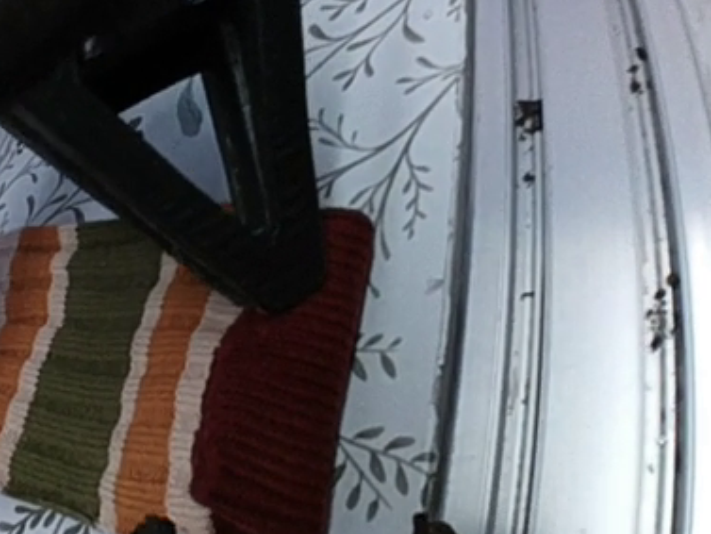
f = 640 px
[INFO] viewer distance to the metal rail seen at (598,255): 13.3 cm
[INFO] the spot at pixel (613,516) range from camera: 10.9 cm
[INFO] the spot at pixel (308,161) → the metal rail seen at (598,255) length: 6.5 cm
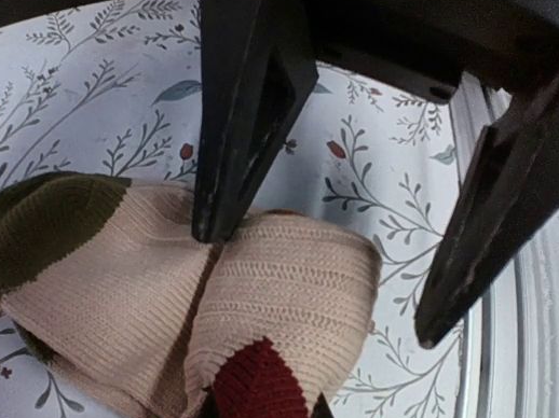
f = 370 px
[INFO] viewer distance to the socks seen at (278,290): 8.8 cm
[INFO] the spot at pixel (181,211) range from camera: 11.8 cm
[INFO] the spot at pixel (553,84) → the socks seen at (278,290) length: 8.1 cm
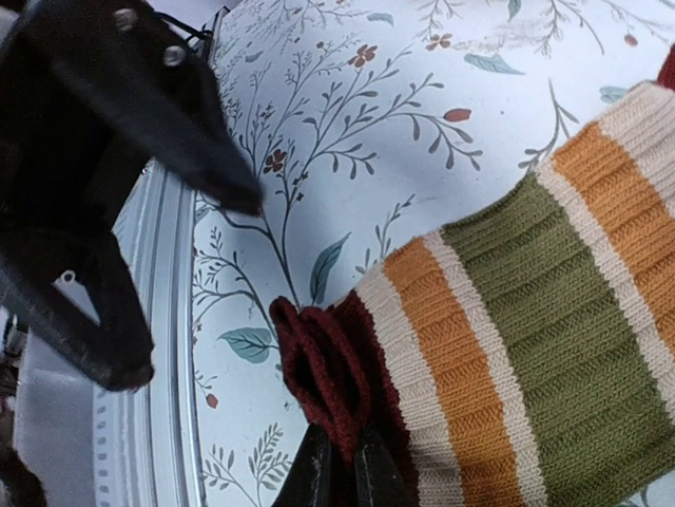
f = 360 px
[INFO] viewer distance to the socks seen at (527,307): 7.8 cm
[INFO] the spot at pixel (131,214) range from camera: 27.7 cm
[INFO] the socks seen at (527,307) → the spot at pixel (580,207) length: 2.9 cm
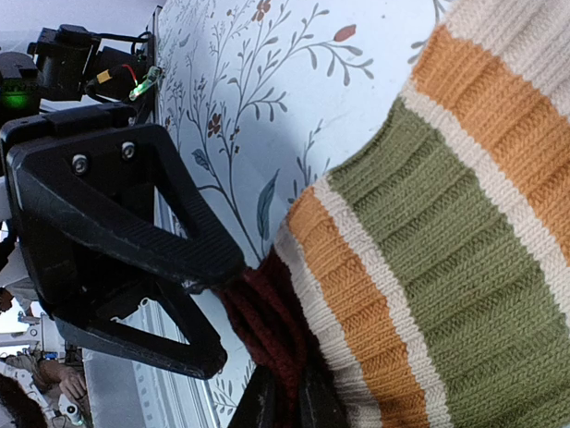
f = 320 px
[INFO] viewer distance to the spot at pixel (282,201): 12.3 cm
[INFO] the spot at pixel (61,213) range from camera: 7.7 cm
[INFO] the socks seen at (448,226) → the dark maroon cuff seen at (263,317) length: 5.8 cm
